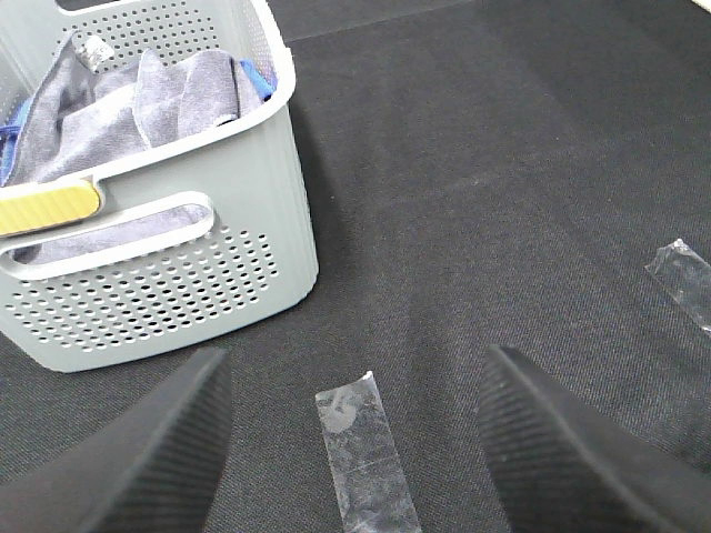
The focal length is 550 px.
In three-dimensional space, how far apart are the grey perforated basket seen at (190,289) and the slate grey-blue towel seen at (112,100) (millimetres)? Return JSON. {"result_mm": 220}
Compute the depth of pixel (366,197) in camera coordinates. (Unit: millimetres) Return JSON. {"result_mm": 517}
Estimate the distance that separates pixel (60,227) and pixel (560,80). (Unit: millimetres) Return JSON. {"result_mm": 517}
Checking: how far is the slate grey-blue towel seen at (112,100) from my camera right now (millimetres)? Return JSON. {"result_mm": 493}
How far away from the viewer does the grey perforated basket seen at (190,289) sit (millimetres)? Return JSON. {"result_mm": 380}
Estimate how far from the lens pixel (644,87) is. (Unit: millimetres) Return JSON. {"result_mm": 580}
